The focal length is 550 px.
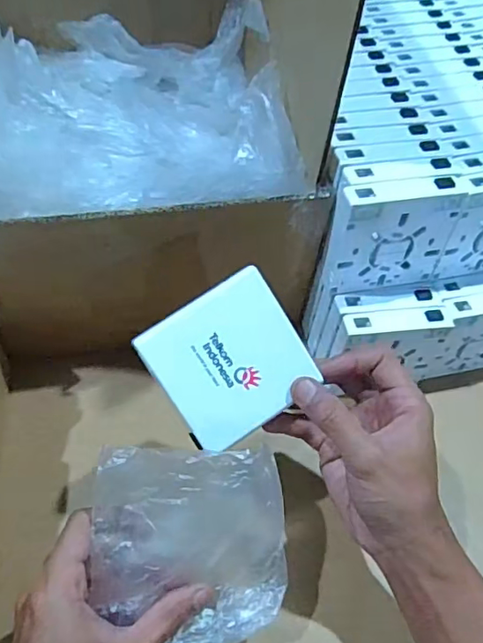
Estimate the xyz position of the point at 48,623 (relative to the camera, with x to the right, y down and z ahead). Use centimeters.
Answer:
(-10.1, 15.9, 28.0)

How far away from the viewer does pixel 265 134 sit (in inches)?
16.77

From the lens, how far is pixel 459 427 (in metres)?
0.460

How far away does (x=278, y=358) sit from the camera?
337mm

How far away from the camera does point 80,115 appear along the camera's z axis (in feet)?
1.577

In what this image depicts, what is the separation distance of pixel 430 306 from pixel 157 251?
0.214m

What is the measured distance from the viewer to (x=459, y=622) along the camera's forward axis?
297mm

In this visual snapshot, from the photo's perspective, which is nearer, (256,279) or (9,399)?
(256,279)

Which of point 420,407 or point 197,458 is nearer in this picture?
point 197,458

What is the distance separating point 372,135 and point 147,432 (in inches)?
11.32

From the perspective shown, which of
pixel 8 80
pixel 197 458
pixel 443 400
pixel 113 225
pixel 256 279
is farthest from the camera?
pixel 443 400

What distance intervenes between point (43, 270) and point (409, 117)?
302mm

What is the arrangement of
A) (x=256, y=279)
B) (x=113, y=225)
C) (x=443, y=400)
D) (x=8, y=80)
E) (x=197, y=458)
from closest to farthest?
1. (x=197, y=458)
2. (x=256, y=279)
3. (x=113, y=225)
4. (x=8, y=80)
5. (x=443, y=400)

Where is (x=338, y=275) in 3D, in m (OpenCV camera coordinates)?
(0.073, -0.034, 0.424)

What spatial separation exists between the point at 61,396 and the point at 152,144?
0.755ft

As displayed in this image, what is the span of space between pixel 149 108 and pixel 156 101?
0.021 meters

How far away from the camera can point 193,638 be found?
32.0cm

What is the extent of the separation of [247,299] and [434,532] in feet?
0.572

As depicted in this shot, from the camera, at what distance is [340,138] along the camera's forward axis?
41.8 centimetres

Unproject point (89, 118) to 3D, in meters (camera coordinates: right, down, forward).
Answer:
(-0.130, -0.172, 0.485)

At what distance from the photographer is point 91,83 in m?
0.524

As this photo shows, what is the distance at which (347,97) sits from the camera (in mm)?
449

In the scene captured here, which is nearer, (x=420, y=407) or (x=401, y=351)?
(x=420, y=407)
